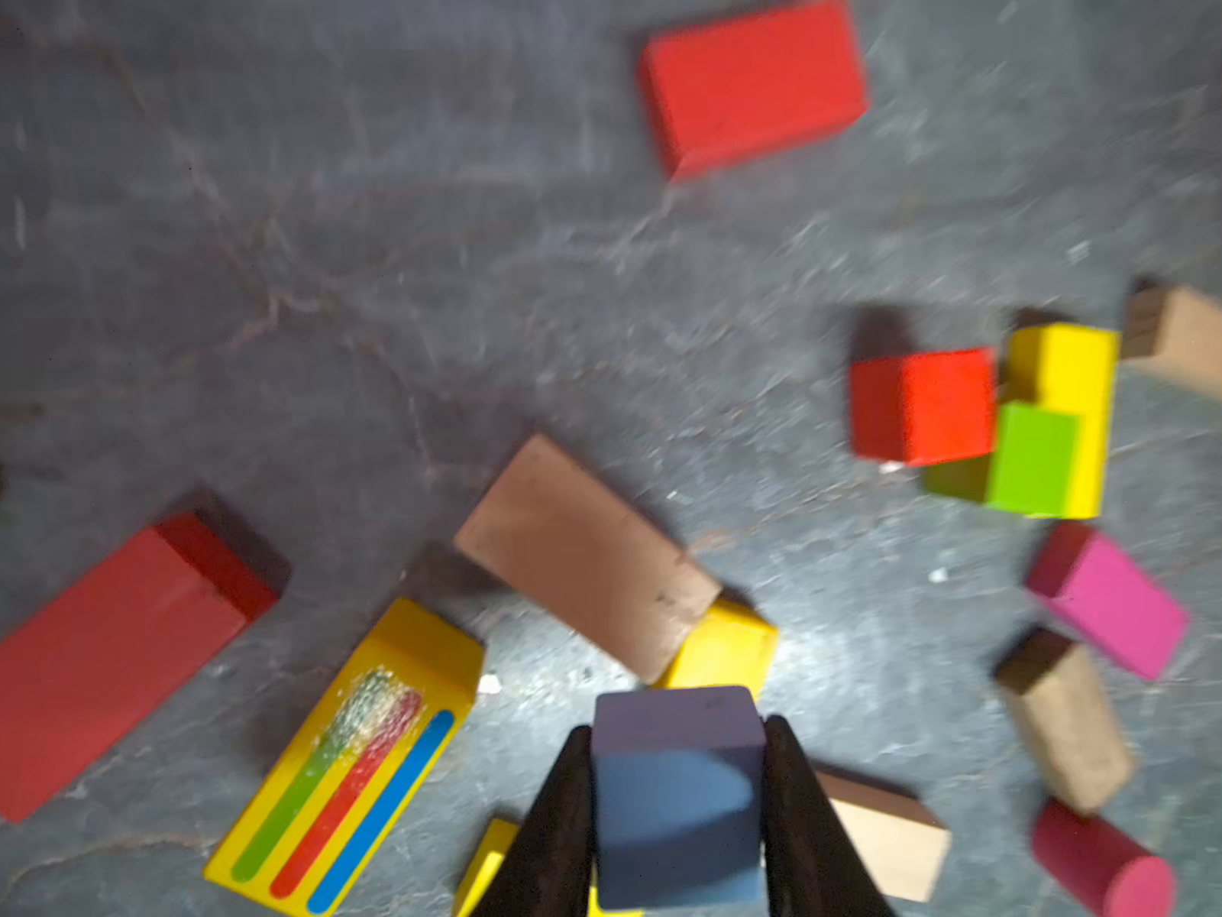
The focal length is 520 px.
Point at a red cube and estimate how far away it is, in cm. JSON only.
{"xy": [924, 396], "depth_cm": 14.4}
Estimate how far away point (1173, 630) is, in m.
0.193
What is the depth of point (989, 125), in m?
0.176
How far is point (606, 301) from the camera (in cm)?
14.9
